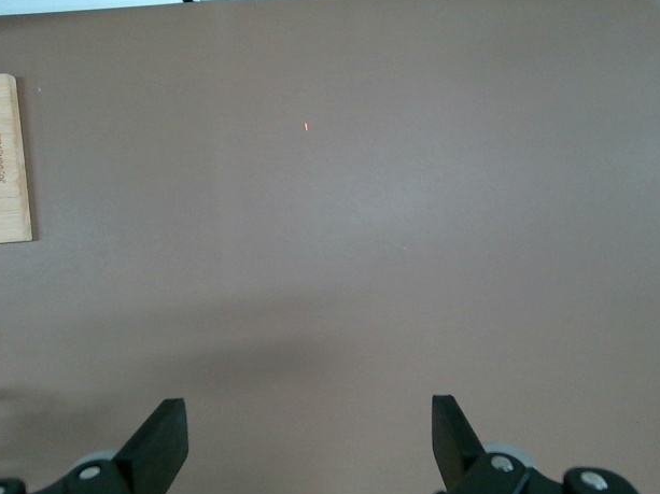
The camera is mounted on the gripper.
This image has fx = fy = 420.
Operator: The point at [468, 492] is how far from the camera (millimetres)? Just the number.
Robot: 86
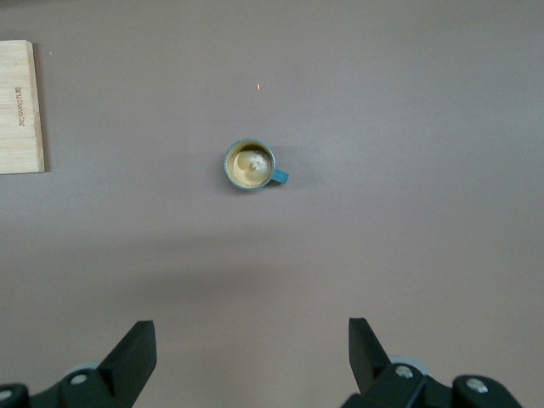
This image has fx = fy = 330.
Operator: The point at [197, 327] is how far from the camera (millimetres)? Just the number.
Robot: 651
